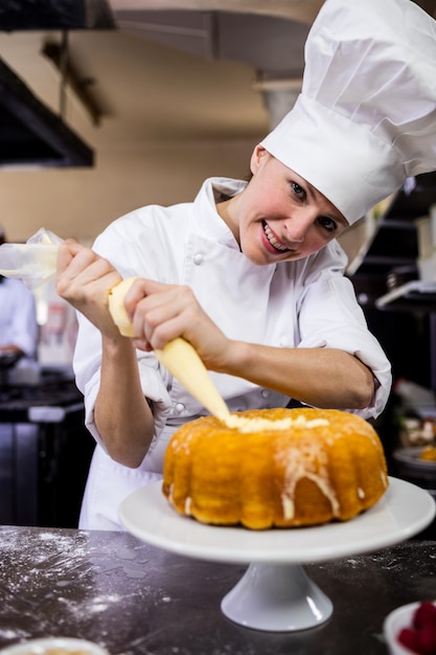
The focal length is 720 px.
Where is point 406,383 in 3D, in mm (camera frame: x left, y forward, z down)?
(-1102, 4191, 327)

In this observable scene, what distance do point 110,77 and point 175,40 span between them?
2.63m

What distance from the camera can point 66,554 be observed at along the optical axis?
1.16 meters

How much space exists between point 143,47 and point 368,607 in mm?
4883

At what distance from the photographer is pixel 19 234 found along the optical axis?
26.6ft

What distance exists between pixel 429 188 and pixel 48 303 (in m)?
5.34

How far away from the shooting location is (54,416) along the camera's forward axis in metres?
3.13

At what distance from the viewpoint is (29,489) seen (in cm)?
313

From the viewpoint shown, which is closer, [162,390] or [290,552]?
[290,552]

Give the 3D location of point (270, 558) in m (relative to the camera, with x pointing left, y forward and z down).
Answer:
(-0.05, 0.72, 0.23)

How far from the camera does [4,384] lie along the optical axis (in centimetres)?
393

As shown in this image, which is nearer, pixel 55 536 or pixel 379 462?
pixel 379 462

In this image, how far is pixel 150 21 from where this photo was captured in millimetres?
3094

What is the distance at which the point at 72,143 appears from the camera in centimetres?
400

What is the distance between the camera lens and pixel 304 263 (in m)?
1.47

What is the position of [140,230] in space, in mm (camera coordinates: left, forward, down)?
(153, 1415, -191)

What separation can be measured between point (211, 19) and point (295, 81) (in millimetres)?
790

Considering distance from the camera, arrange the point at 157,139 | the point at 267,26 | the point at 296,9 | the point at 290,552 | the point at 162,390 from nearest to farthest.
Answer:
the point at 290,552
the point at 162,390
the point at 296,9
the point at 267,26
the point at 157,139

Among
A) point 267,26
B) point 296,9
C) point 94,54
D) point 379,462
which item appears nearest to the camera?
point 379,462

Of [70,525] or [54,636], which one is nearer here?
[54,636]

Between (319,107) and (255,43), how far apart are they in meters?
2.36

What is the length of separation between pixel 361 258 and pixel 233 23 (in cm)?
191

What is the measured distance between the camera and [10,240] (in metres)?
8.12
